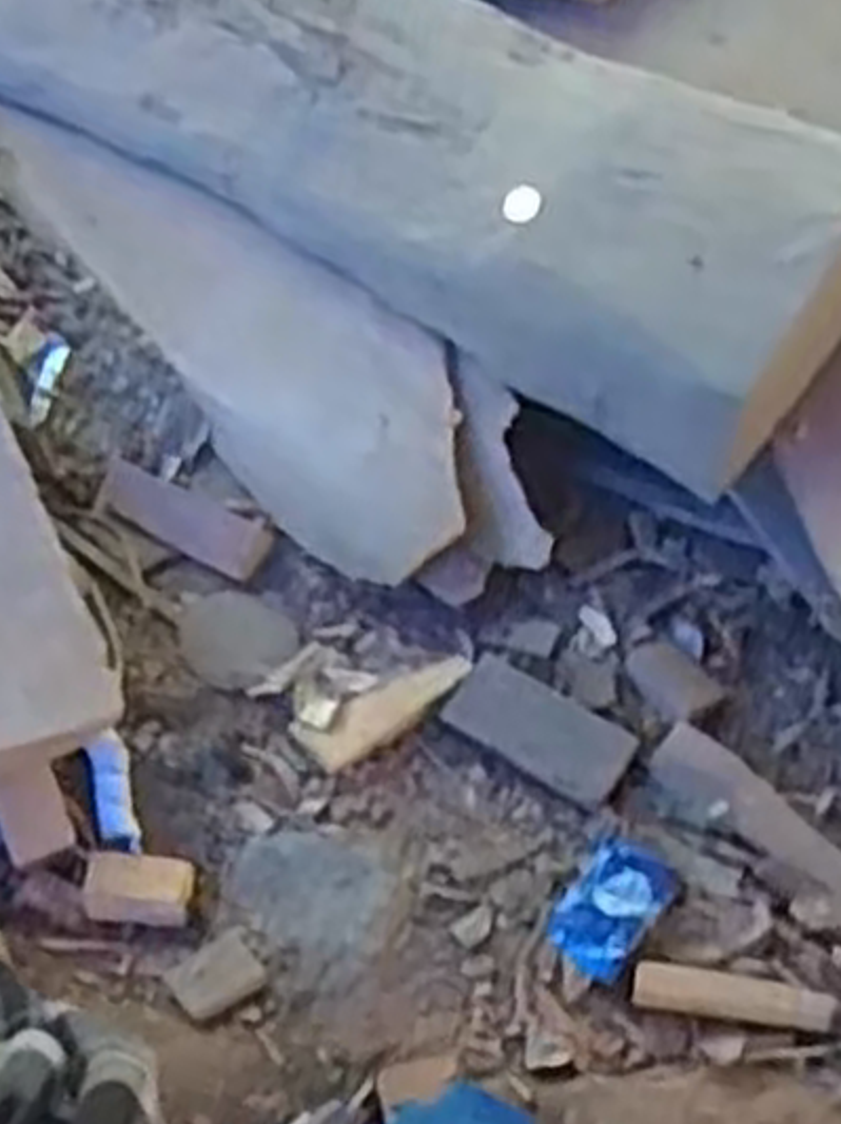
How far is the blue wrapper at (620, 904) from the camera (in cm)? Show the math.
Opposite edges: (649, 851), (567, 971)
Physical span ≈ 10.6 cm
Span in pixels = √((649 - 567)² + (971 - 851)²) = 145 px
Focal length ≈ 1630 px
Depth = focal length · physical span / span in pixels = 1630 · 10.6 / 145 = 119.2 cm
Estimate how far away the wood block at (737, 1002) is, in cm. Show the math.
Opposite edges: (632, 982), (840, 1013)
Physical span ≈ 14.9 cm
Span in pixels = √((840 - 632)² + (1013 - 982)²) = 210 px
Depth = focal length · physical span / span in pixels = 1630 · 14.9 / 210 = 115.7 cm
